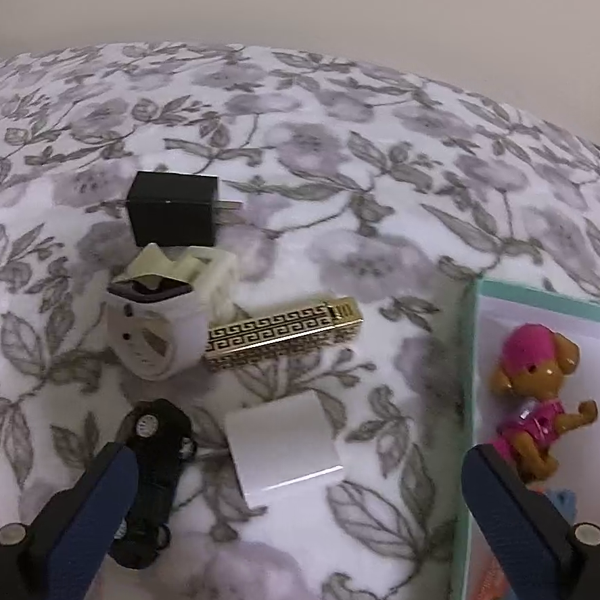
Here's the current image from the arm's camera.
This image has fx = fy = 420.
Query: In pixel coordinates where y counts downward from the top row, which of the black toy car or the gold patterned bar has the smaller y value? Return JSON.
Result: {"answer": "the gold patterned bar"}
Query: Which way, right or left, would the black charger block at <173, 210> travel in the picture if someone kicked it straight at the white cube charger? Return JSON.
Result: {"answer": "right"}
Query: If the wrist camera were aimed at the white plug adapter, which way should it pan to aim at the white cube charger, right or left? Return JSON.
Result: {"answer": "right"}
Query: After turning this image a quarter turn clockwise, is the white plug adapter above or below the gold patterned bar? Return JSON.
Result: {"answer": "above"}
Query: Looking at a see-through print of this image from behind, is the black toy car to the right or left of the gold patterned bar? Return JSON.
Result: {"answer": "right"}
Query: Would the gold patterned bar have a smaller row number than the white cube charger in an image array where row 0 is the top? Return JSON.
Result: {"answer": "yes"}
